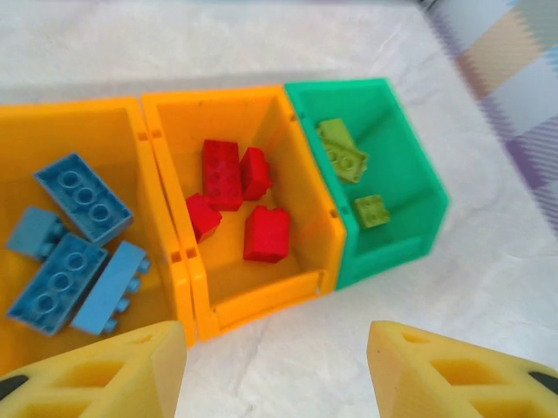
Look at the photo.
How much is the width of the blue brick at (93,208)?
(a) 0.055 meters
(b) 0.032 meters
(b)

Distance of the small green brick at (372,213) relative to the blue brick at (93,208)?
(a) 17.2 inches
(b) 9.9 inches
(b)

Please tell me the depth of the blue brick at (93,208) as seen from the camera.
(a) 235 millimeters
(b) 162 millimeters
(a)

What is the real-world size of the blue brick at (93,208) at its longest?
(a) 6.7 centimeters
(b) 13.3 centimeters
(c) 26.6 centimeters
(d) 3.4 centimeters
(a)

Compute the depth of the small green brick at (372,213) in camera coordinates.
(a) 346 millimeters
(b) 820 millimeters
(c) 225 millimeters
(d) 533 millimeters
(a)

